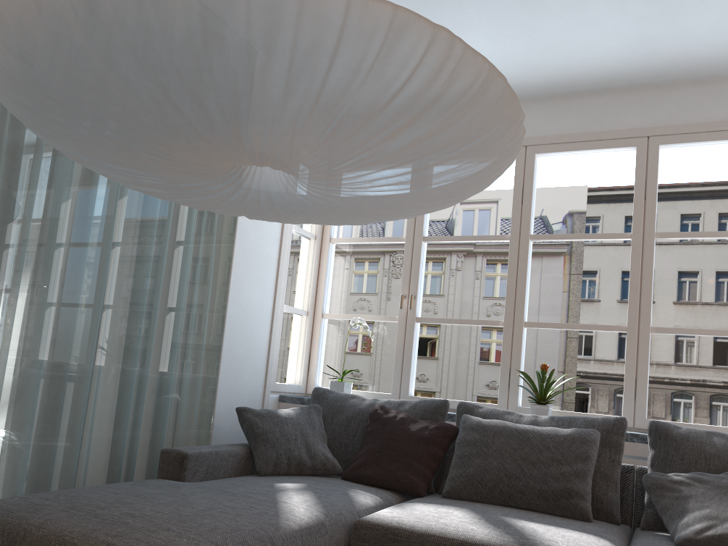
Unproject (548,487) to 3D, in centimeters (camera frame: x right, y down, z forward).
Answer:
(80, 93, 271)

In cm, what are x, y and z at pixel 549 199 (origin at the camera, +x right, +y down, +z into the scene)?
(1705, -672, 5949)

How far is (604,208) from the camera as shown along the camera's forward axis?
57.8m

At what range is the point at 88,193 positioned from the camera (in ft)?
8.99

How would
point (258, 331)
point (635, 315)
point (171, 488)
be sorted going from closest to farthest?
1. point (171, 488)
2. point (635, 315)
3. point (258, 331)

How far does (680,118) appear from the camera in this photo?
3.65 metres

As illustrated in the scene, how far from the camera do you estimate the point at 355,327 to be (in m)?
4.09

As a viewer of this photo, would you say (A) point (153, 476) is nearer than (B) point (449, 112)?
No

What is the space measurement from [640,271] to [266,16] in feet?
9.69

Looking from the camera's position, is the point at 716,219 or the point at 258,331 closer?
the point at 258,331

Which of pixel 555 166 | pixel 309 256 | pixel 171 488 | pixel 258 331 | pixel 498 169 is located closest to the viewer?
pixel 498 169

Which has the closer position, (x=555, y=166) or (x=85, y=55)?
(x=85, y=55)

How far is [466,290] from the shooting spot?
6230cm

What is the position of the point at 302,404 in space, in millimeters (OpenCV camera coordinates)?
(-385, 822, 3956)

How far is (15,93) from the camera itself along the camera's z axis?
5.19 ft

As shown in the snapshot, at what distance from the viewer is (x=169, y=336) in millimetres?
3166

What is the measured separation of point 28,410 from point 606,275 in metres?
59.0

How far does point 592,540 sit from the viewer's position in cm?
228

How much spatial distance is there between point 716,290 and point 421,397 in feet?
181

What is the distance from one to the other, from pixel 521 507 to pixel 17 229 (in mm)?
2352

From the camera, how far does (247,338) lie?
147 inches

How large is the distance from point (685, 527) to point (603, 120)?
239cm

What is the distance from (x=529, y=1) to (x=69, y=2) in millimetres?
2428
